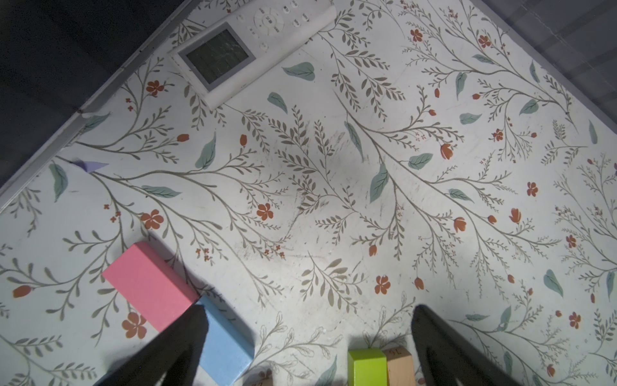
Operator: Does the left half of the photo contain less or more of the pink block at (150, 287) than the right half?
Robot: More.
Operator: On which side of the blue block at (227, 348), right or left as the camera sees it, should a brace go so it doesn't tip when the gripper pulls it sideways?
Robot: Right.
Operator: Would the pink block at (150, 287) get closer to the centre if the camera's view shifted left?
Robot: Yes.
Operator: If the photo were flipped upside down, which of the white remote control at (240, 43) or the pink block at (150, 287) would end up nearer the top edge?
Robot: The pink block.
